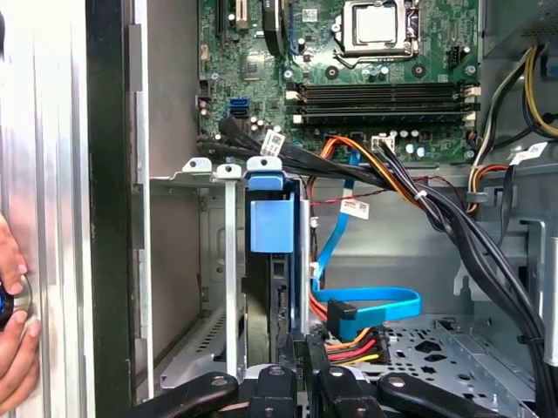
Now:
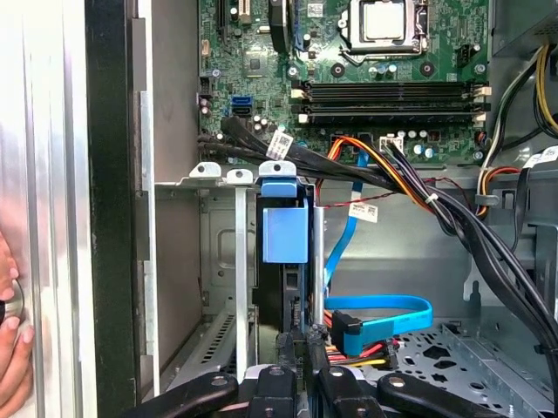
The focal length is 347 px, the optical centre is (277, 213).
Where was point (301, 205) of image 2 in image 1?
[287, 198]
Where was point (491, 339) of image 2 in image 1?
[483, 334]
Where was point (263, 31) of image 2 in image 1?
[260, 36]
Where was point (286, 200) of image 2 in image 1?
[274, 194]
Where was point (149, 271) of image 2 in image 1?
[144, 259]
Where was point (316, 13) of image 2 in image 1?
[311, 18]
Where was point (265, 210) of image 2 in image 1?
[252, 202]
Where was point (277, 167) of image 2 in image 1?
[264, 162]
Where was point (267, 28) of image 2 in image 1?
[262, 33]
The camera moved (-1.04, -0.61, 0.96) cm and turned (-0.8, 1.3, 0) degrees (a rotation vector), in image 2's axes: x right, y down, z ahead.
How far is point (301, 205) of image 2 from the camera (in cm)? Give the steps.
Same point in image 1: (287, 198)
Lens distortion: small
Without the rotation = (287, 198) rotated by (0.8, -1.3, 0) degrees = (279, 193)
Parallax in x = 279 - 301 = -22 px
Pixels from centre = 279 - 277 = 2 px
Depth = (focal length * move right - pixels from centre * move ahead) / parallax = (347 * (-1.04) - 2 * 0.96) / (-22) = (-360.88 - 1.92) / (-22) = -362.8 / (-22) = 16.5 cm
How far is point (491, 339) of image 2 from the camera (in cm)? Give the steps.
Same point in image 1: (483, 334)
Lens distortion: small
Without the rotation = (483, 334) rotated by (0.8, -1.3, 0) degrees = (472, 327)
Parallax in x = 472 - 491 = -19 px
Pixels from centre = 472 - 277 = 195 px
Depth = (focal length * move right - pixels from centre * move ahead) / parallax = (347 * (-1.04) - 195 * 0.96) / (-19) = (-360.88 - 187.2) / (-19) = -548.08 / (-19) = 28.8 cm
